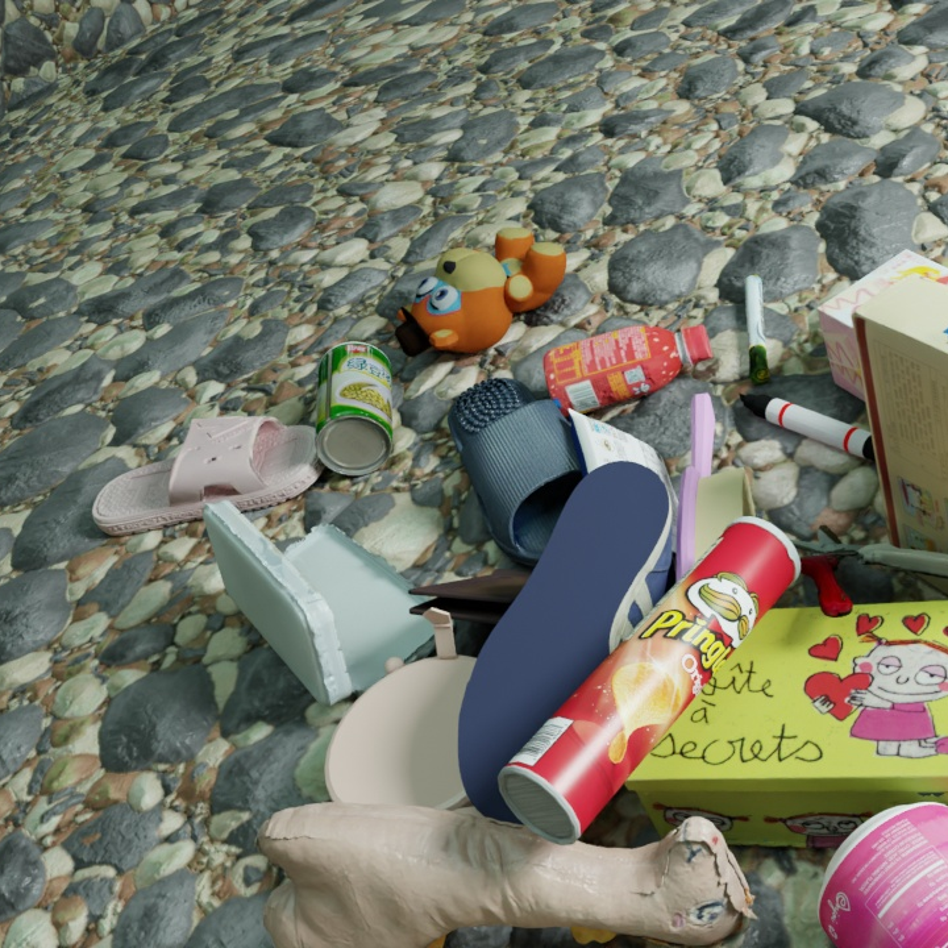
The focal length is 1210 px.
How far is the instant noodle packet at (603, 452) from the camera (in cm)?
89.3
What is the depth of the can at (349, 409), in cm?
108.8
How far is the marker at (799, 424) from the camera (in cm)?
92.4
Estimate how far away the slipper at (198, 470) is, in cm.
109.8
